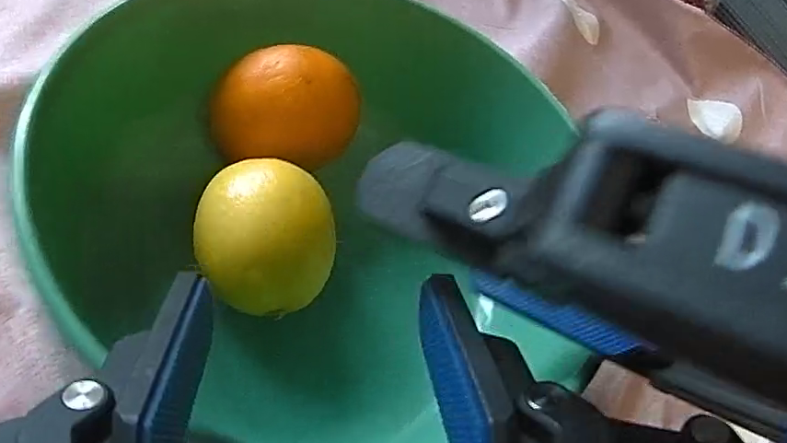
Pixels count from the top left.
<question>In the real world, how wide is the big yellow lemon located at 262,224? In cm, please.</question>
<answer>4.6 centimeters</answer>
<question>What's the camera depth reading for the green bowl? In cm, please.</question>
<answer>19.1 centimeters</answer>
